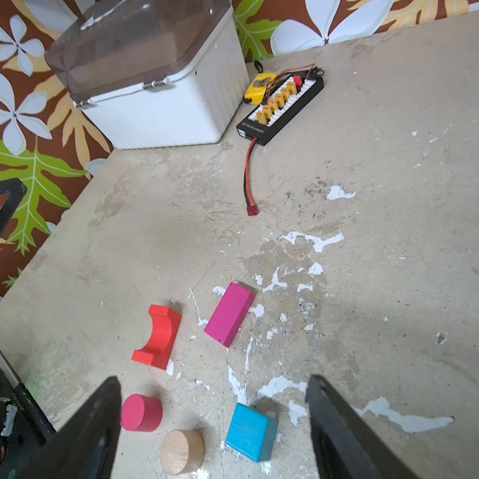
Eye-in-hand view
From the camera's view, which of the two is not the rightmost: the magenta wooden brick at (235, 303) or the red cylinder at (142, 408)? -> The red cylinder
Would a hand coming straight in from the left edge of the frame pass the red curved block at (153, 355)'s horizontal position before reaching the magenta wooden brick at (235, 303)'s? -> Yes
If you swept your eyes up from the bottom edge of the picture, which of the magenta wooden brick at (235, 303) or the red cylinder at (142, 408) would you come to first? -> The red cylinder
